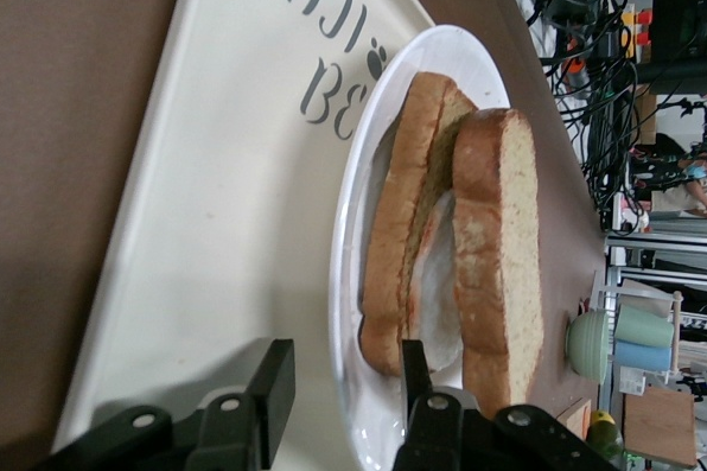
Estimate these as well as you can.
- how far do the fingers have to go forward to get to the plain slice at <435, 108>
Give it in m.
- 0.033 m.
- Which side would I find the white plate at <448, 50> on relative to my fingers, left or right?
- Pretty sure it's right.
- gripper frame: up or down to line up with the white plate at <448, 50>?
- Move the gripper up.
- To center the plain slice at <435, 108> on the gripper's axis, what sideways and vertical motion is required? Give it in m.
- The gripper should go 0.035 m right and 0.094 m up.
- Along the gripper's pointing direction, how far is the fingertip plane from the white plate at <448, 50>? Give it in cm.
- Around 6.5 cm to go.
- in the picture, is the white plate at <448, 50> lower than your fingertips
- No.
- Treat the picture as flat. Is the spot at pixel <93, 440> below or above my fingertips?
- In the picture, the spot at pixel <93, 440> is below the fingertips.
